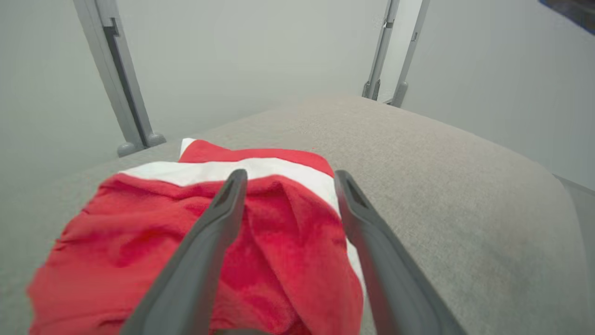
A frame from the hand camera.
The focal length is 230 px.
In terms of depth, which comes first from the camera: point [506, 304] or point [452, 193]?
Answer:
Point [506, 304]
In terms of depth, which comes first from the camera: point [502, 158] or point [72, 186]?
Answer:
Point [72, 186]
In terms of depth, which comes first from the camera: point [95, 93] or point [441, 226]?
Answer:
Point [441, 226]
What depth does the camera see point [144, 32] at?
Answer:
456 mm
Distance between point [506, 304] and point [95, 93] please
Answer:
683 mm
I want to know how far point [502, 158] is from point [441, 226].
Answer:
216 mm
